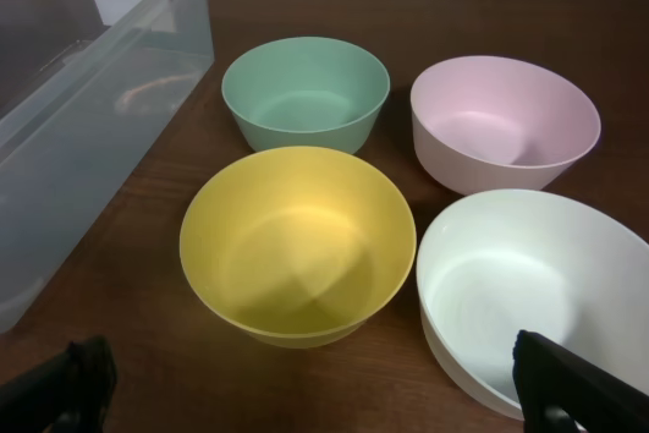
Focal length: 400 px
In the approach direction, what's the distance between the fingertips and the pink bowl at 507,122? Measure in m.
It's 0.244 metres.
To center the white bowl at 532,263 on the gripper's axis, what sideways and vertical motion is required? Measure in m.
To center the white bowl at 532,263 on the tool axis, the gripper moves 0.136 metres right and 0.056 metres down.
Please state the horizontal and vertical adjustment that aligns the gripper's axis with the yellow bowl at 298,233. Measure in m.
The gripper should go 0.005 metres left and 0.050 metres down.
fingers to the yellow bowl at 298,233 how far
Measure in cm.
Looks like 16.7 centimetres.
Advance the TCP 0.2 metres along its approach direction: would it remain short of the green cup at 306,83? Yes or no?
yes
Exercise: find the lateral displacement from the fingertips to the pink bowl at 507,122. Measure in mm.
That's 160 millimetres right.
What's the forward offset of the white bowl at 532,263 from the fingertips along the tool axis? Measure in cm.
The white bowl at 532,263 is 13.2 centimetres ahead.
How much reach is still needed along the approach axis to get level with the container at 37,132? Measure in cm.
13.4 centimetres along the approach axis.
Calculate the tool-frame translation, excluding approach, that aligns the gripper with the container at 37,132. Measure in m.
The in-plane displacement from the gripper axis to the container at 37,132 amounts to 0.142 metres left and 0.023 metres up.
